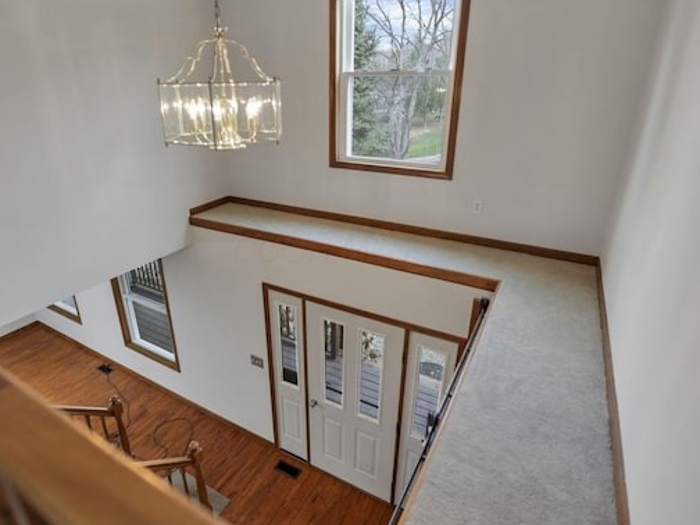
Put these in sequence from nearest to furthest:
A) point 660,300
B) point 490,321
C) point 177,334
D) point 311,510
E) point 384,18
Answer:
1. point 660,300
2. point 490,321
3. point 384,18
4. point 311,510
5. point 177,334

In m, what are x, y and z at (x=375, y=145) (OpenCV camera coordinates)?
(0.21, -1.00, 3.69)

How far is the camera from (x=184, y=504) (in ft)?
1.11

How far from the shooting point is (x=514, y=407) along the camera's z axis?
202cm

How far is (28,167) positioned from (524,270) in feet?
11.5

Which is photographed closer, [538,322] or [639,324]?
[639,324]

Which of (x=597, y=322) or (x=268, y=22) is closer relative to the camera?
(x=597, y=322)

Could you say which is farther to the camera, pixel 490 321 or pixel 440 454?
pixel 490 321

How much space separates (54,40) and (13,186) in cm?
102

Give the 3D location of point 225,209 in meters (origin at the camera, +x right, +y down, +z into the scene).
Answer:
(-1.27, -0.55, 4.36)

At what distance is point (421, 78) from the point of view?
11.0 ft

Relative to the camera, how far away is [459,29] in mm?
3060

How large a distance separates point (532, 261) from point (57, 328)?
21.1ft

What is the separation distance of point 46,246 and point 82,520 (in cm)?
338

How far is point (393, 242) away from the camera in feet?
11.7

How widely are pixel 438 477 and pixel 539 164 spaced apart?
2321mm

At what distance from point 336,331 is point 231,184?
1924mm

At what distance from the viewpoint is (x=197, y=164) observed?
4095 mm

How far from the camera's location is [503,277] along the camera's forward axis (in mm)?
3076

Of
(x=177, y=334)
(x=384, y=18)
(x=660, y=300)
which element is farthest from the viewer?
(x=177, y=334)

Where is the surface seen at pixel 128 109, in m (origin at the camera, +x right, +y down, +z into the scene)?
(-1.76, -1.22, 3.31)

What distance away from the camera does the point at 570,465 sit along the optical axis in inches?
68.8

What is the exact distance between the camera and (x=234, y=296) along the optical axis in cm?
417
